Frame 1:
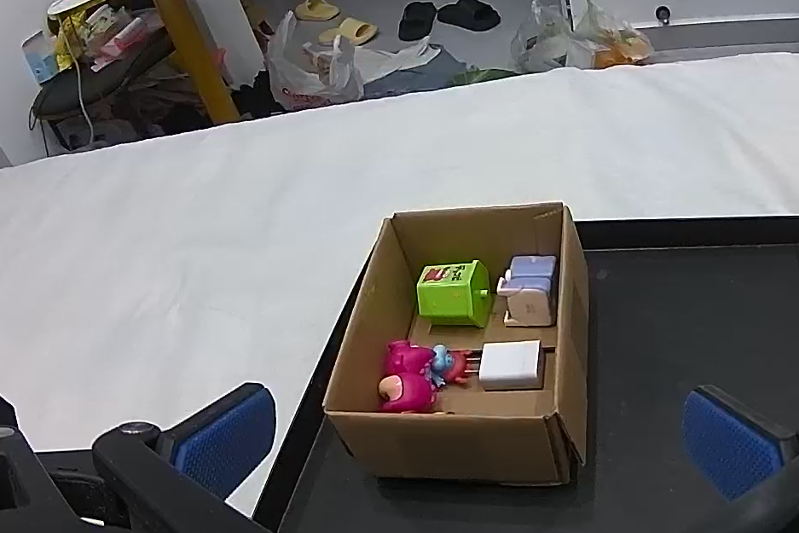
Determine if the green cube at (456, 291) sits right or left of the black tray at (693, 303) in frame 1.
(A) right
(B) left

B

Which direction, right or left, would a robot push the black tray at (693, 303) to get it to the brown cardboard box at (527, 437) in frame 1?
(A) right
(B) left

B

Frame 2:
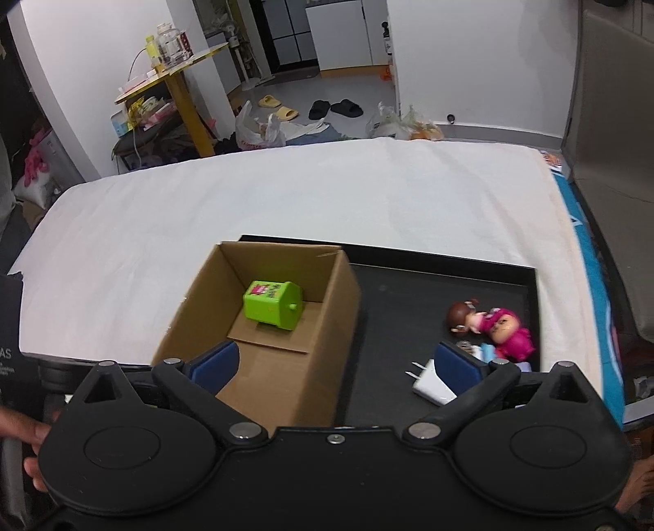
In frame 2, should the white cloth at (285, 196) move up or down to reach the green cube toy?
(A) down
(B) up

A

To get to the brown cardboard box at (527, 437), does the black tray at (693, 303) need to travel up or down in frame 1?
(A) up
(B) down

B

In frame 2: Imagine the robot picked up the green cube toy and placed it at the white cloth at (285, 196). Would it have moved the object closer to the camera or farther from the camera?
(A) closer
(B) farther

B

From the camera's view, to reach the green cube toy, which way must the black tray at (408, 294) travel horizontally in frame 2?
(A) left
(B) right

A

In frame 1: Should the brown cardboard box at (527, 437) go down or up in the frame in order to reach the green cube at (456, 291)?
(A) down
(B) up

B

